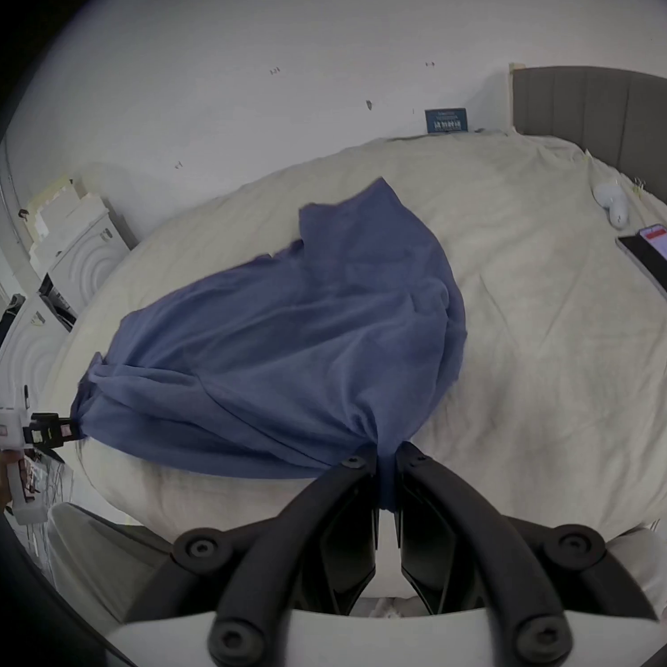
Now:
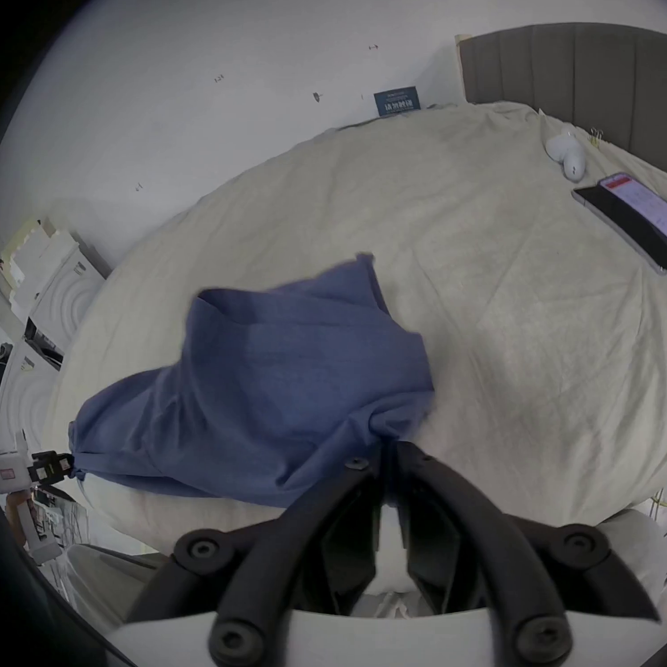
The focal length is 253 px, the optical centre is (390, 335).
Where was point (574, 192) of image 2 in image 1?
[618, 240]
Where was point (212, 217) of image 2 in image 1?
[259, 208]
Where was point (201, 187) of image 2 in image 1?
[242, 176]
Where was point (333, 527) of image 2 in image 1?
on the gripper
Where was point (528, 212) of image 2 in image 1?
[579, 254]
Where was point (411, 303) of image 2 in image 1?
[480, 325]
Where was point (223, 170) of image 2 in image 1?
[267, 163]
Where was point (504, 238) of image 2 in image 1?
[559, 277]
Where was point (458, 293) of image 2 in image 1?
[522, 321]
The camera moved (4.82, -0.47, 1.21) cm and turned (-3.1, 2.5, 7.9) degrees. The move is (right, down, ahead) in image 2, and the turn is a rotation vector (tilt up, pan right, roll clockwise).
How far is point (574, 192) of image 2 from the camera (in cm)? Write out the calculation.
Match in image 1: (618, 240)
Lens distortion: too large to triangulate
Estimated depth ≈ 22.8 cm
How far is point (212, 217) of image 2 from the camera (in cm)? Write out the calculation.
Match in image 1: (259, 208)
Lens distortion: too large to triangulate
Estimated depth ≈ 46.5 cm
